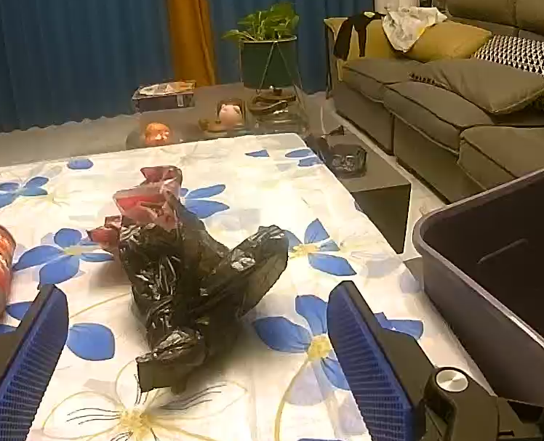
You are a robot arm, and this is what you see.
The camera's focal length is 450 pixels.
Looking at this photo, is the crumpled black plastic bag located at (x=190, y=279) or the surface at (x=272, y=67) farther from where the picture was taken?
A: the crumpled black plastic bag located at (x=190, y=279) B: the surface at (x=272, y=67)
B
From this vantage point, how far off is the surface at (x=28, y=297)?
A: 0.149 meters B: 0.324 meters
B
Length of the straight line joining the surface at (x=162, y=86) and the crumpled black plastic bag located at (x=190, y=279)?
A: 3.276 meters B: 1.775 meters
B
